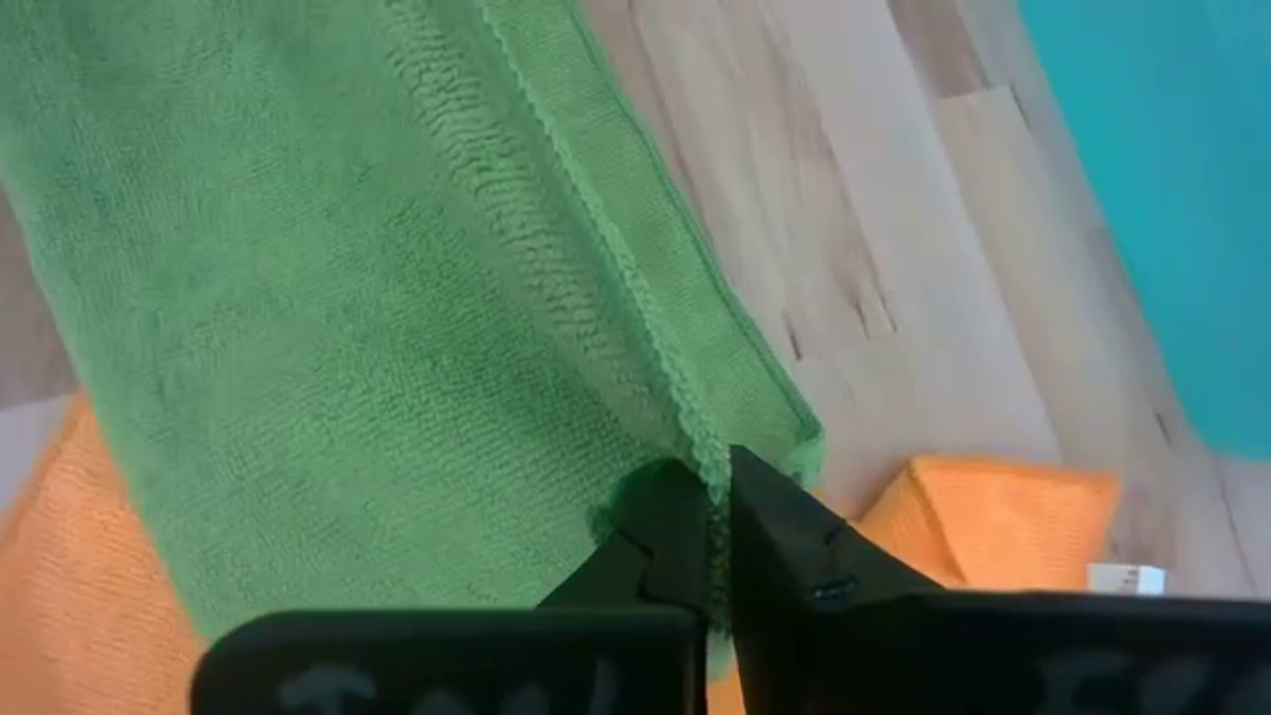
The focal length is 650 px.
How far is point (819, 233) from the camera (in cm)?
21.9
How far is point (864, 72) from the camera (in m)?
0.23
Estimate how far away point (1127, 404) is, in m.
0.23
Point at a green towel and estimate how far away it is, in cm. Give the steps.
Location: (404, 320)
Endpoints: (88, 386), (643, 129)
Size in the image = √((643 − 88)² + (386 − 129)²) = 612 px
Actual size ≈ 17.5 cm
Distance from the camera = focal length × actual size ÷ size in the image = 650 × 17.5 ÷ 612 = 18.6 cm
